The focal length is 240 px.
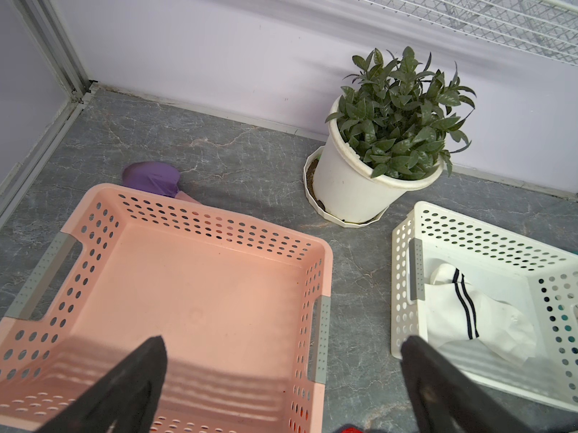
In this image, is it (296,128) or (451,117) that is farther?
(296,128)

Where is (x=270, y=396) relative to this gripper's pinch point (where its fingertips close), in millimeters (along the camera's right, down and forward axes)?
(-18, 154, 199)

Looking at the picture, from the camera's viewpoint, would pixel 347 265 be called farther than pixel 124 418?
Yes

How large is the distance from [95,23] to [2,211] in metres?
0.310

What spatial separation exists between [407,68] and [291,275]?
0.962 feet

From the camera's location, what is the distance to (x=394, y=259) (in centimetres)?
39.8

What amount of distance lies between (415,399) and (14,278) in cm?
43.3

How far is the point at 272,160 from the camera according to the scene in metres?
0.457

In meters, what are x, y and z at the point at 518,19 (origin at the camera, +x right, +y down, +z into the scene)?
(0.207, -0.168, 0.227)

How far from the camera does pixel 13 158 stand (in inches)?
14.61

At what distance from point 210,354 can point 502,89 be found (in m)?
0.613

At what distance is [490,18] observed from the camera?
22.3 centimetres

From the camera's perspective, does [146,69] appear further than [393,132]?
Yes

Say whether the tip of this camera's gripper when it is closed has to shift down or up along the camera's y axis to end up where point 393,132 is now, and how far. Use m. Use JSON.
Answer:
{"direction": "up", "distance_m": 0.147}

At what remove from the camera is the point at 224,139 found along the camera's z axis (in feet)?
1.490

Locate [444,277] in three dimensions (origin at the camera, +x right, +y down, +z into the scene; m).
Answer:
(0.249, 0.092, 0.405)

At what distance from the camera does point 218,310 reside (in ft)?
1.054

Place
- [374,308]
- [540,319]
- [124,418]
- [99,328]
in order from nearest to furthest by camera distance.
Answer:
[124,418]
[99,328]
[374,308]
[540,319]

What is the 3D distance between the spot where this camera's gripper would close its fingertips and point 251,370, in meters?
0.247

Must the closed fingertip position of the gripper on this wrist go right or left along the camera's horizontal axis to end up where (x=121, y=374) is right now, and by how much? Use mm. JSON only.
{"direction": "left", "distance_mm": 46}

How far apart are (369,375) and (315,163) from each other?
32.8 centimetres

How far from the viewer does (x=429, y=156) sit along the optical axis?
1.003 ft

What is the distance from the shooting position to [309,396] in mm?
244

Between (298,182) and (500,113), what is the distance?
403 mm

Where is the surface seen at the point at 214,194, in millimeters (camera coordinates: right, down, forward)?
(-124, -35, 400)

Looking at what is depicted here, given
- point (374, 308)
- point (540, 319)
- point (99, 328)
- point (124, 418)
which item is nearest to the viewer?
point (124, 418)

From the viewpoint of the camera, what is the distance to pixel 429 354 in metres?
0.085
